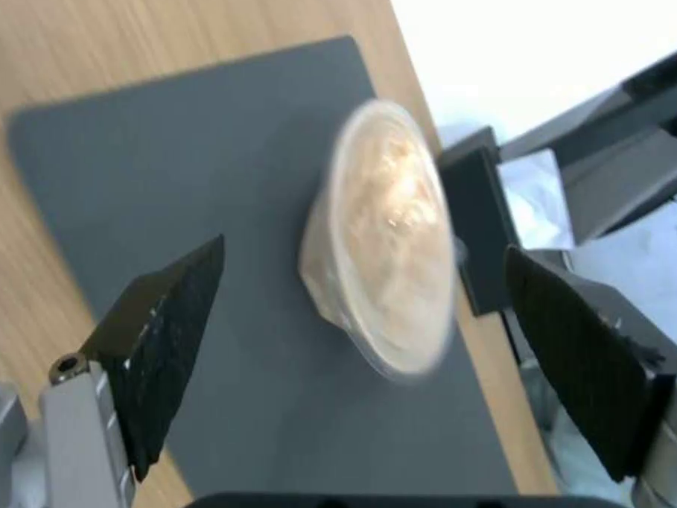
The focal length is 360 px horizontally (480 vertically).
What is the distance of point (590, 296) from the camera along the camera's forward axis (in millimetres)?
90

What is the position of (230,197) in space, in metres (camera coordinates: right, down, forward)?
(-0.070, -0.027, 0.234)

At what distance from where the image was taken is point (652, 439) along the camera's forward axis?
0.076 meters

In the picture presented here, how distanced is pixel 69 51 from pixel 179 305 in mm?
148

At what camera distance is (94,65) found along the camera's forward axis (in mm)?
184

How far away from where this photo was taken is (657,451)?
74 mm

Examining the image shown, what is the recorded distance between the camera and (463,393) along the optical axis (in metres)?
0.473

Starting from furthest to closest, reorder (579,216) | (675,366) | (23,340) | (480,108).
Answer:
(579,216) → (480,108) → (23,340) → (675,366)

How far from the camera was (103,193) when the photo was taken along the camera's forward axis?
0.567ft

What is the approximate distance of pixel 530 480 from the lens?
2.119 feet

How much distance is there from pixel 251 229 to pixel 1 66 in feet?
0.438

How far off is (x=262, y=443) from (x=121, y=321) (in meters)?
0.146

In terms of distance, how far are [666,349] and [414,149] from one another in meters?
0.273

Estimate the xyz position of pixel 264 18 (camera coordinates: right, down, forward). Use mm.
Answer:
(-64, -151, 311)

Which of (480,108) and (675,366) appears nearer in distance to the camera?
(675,366)

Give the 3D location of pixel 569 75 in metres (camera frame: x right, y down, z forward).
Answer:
(0.365, -0.211, 0.572)

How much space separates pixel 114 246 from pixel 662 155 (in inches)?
68.82

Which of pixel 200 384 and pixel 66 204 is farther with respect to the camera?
pixel 200 384

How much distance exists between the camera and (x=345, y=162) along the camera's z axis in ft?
0.747

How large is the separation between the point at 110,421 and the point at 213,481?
13.1 cm

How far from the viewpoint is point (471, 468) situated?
17.24 inches

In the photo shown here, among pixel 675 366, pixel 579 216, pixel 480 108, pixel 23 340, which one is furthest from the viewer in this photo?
pixel 579 216

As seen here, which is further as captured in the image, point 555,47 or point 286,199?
point 555,47
